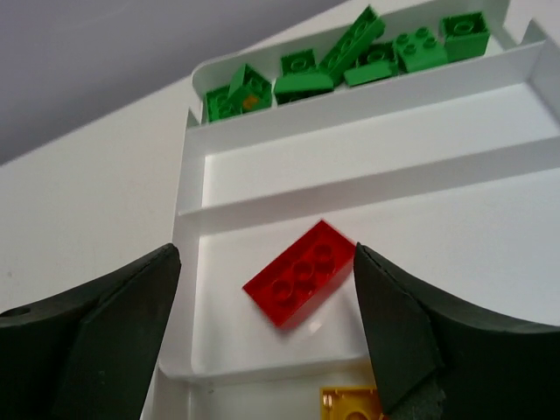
Q: The red lego at (310, 270) less wide than 7 centimetres? Yes or no?
A: Yes.
Q: Could you tell me how long the red lego at (310, 270) is in the real world? Roughly is fine. Answer in a sentence.
A: Tip to tip, the red lego at (310, 270) measures about 6 centimetres.
Q: How far from the camera would you say the white tray at (430, 165) is? Roughly is fine. Answer in a sentence.
A: From the lens, the white tray at (430, 165) is about 21 centimetres away.
